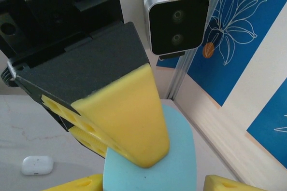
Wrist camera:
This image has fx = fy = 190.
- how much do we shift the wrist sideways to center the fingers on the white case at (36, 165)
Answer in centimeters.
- Left: 25.6 cm
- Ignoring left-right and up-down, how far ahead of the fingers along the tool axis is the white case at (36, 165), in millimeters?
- 243 mm
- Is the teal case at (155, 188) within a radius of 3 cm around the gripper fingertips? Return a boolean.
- True
